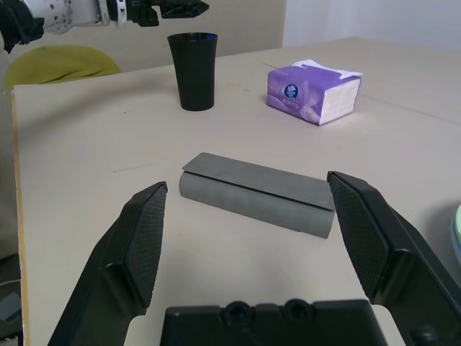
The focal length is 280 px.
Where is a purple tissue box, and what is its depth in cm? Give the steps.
Location: (312, 94)
Endpoints: (267, 85), (354, 104)
Apparent size = √((354 − 267)² + (104 − 85)²) = 89 px
Physical size ≈ 14.9 cm
Depth = focal length × physical size ÷ apparent size = 280 × 14.9 ÷ 89 = 46.9 cm
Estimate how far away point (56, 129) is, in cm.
44.6
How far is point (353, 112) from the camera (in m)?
0.49
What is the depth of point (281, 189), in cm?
27.4
